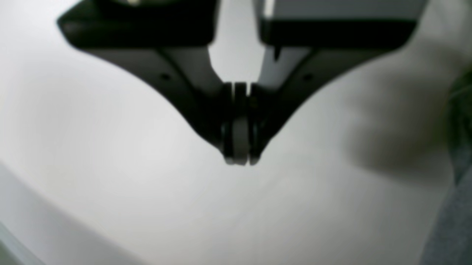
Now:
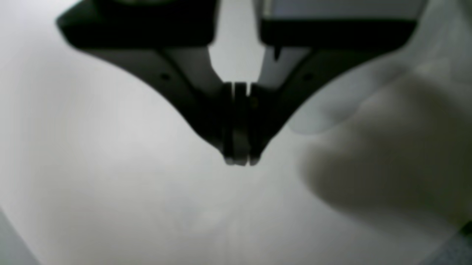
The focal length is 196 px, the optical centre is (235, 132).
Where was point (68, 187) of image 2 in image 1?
[192, 211]
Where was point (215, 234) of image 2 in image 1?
[321, 223]
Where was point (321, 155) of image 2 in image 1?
[406, 144]
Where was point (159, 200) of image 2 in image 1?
[268, 206]
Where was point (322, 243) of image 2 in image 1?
[413, 211]
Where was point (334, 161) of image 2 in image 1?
[417, 146]
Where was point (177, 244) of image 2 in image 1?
[289, 236]
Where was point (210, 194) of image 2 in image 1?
[311, 193]
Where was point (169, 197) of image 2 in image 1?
[277, 202]
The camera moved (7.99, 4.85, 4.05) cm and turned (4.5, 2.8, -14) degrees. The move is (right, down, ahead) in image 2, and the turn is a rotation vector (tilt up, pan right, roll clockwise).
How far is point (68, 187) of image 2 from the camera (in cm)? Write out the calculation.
Same point in image 1: (192, 211)
Lens distortion: small
Corrected for the turn = (192, 211) rotated by (-4.5, -2.8, 14) degrees = (160, 216)
Shift in x = 160 − 68 = 92 px
Pixels from centre = 160 − 235 = -75 px
Depth = (focal length × move right − pixels from centre × move ahead) ÷ shift = (196 × 7.99 − (-75) × 4.05) ÷ 92 = (1566.04 − (-303.75)) ÷ 92 = 1869.79 ÷ 92 = 20.3 cm
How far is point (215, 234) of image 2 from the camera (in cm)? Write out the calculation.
Same point in image 1: (321, 223)
Lens distortion: small
Corrected for the turn = (321, 223) rotated by (-4.5, -2.8, 14) degrees = (287, 258)
Shift in x = 287 − 215 = 72 px
Pixels from centre = 287 − 235 = 52 px
Depth = (focal length × move right − pixels from centre × move ahead) ÷ shift = (196 × 7.99 − 52 × 4.05) ÷ 72 = (1566.04 − 210.6) ÷ 72 = 1355.44 ÷ 72 = 18.8 cm
